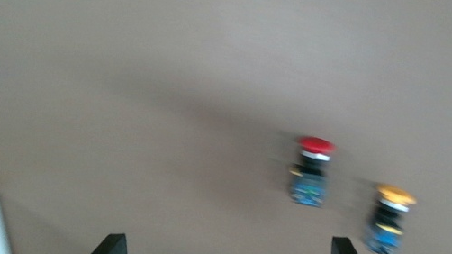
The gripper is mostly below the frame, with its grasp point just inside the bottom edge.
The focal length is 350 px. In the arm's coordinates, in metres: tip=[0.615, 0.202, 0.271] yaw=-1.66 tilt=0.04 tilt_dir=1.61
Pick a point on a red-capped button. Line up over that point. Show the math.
Red-capped button: pixel (311, 144)
Where the gripper would land: (253, 139)
Error right in the picture ≈ 0.071 m
Error up in the picture ≈ -0.003 m
Picture right, in the arm's axes = (cos(yaw), sin(yaw)) = (cos(-1.66), sin(-1.66)) = (-0.089, -0.996)
Picture up, in the arm's axes = (-sin(yaw), cos(yaw)) = (0.996, -0.089)
Move = error right · picture right + error up · picture up = 0.071 · (-0.089, -0.996) + (-0.003) · (0.996, -0.089) = (-0.009, -0.070) m
Goal = tip + move = (0.615, 0.202) + (-0.009, -0.070) = (0.606, 0.132) m
Distance to move = √((-0.009)² + (-0.070)²) = 0.071 m
Lined up already (within 0.02 m)? 0.071 ≥ 0.02, so no
